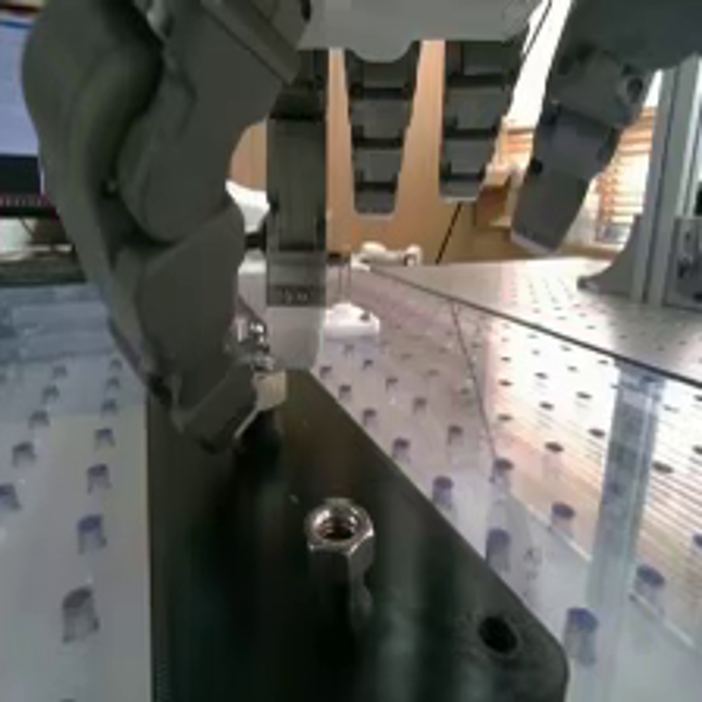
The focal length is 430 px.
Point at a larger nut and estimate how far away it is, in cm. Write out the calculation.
Position in the image: (330, 540)
Endpoints: (308, 547), (373, 536)
Size in pixels = sqrt((373 - 308)^2 + (547 - 536)^2) = 66 px
Real size ≈ 1.2 cm
Distance from the camera = focal length * real size / size in pixels = 430 * 1.2 / 66 = 7.8 cm
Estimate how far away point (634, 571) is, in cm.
10.4
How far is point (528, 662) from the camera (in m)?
0.07
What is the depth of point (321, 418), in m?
0.16
